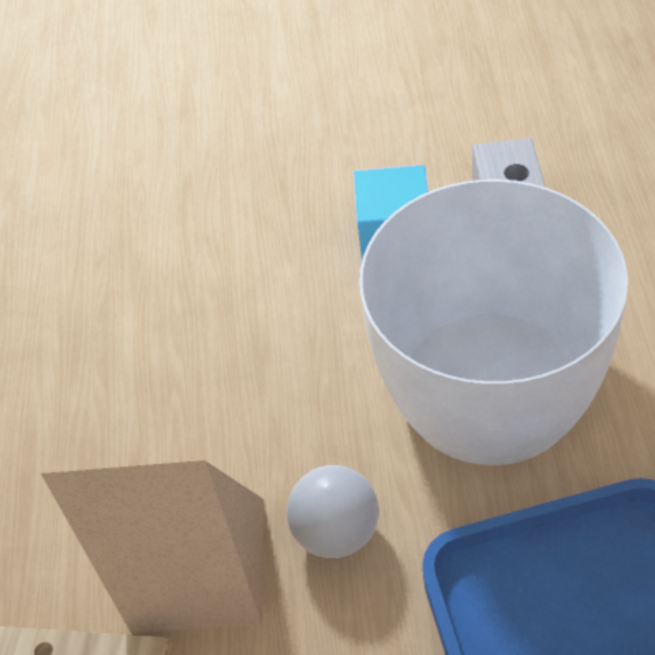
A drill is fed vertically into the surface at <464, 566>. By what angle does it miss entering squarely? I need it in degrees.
0
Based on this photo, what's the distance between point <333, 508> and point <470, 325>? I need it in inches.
7.8
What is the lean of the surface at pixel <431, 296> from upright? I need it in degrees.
15
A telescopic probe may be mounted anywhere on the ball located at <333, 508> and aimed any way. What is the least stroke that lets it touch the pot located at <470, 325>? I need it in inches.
1.9
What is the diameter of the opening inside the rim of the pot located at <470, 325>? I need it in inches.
6.3
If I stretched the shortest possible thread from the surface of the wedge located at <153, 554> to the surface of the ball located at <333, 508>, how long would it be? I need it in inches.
0.7
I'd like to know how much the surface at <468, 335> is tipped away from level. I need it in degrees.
0
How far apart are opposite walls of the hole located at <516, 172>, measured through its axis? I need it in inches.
0.7
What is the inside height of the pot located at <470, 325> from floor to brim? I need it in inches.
4.6
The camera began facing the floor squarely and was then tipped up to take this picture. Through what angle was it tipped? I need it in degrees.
39
